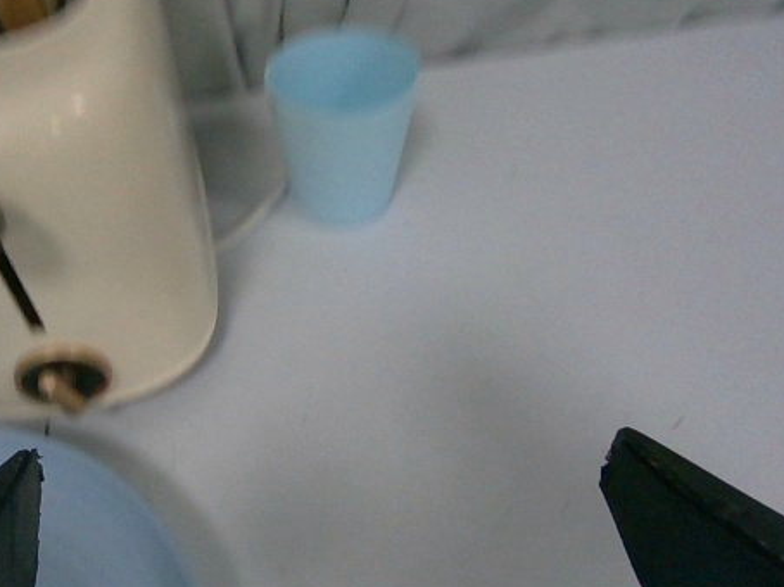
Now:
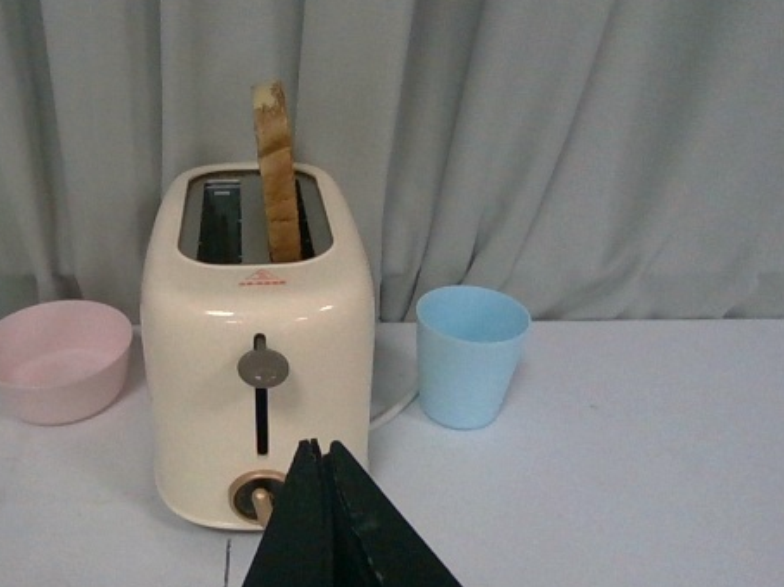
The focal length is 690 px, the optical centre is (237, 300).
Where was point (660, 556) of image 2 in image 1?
[583, 363]
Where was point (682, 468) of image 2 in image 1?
[616, 239]
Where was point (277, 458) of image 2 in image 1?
[62, 332]
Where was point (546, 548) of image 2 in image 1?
[444, 372]
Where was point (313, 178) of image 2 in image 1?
out of view
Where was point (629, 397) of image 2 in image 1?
[556, 151]
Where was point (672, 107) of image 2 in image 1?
out of view
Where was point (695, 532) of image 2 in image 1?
[626, 323]
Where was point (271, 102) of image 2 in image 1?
out of view
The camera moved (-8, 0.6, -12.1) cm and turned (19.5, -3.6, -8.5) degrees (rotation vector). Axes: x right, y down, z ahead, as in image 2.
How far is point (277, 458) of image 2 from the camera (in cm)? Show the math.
Same point in image 1: (62, 332)
Lens distortion: small
Corrected for the turn = (62, 332) rotated by (-19.5, 3.6, 8.5) degrees = (76, 552)
Parallax in x = 76 − 277 = -201 px
Pixels from centre = 76 − 237 = -161 px
Depth = (focal length × move right − pixels from centre × move ahead) / parallax = (690 × (-8) − (-161) × (-12.1)) / (-201) = (-5520 − 1948.1) / (-201) = -7468.1 / (-201) = 37.2 cm
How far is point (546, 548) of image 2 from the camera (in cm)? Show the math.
Same point in image 1: (444, 372)
Lens distortion: small
Corrected for the turn = (444, 372) rotated by (-19.5, 3.6, 8.5) degrees = (485, 672)
Parallax in y = 672 − 548 = 124 px
Pixels from centre = 672 − 300 = 372 px
Depth = (focal length × move down − pixels from centre × move ahead) / parallax = (690 × 0.6 − 372 × (-12.1)) / 124 = (414 − (-4501.2)) / 124 = 4915.2 / 124 = 39.6 cm
